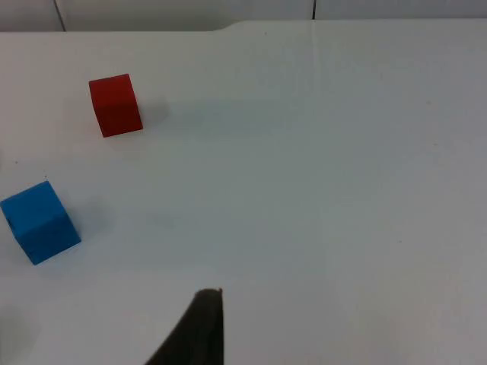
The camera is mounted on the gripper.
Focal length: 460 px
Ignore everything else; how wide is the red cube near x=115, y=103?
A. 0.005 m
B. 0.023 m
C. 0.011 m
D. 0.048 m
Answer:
D. 0.048 m
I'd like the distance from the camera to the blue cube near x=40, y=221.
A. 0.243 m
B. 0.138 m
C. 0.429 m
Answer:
C. 0.429 m
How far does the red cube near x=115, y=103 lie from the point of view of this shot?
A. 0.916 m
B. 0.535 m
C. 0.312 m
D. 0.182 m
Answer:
B. 0.535 m
